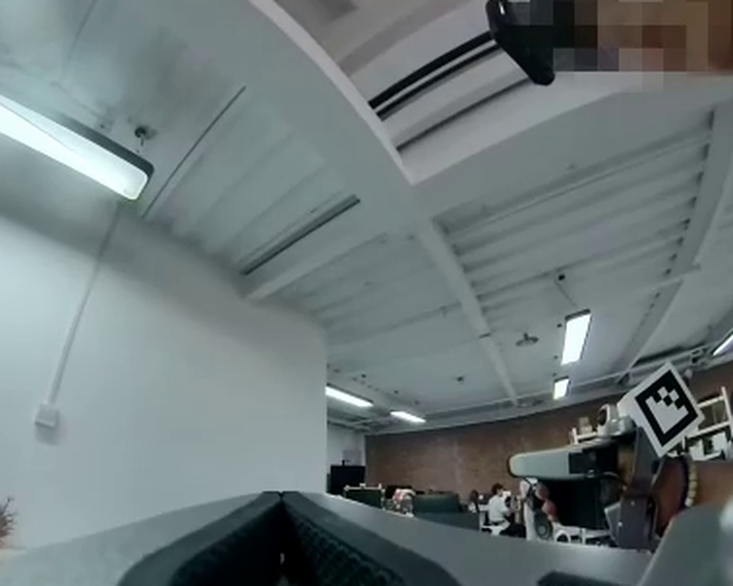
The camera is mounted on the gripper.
> What is the true 3D distance from pixel <124, 387> to pixel <126, 503> in cm? No need to be exact. Don't use digits.
fifty-eight centimetres
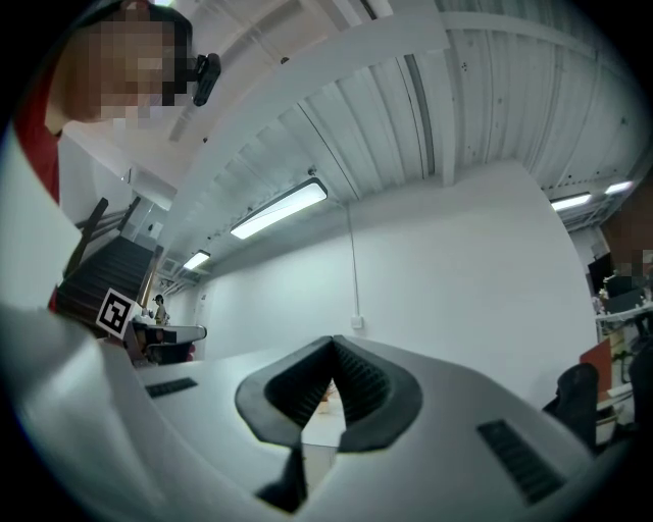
> What is the true 3D distance from pixel <438, 330> to pixel <186, 250> in cm? No need to be exact. Don't use digits.
four hundred twenty-six centimetres
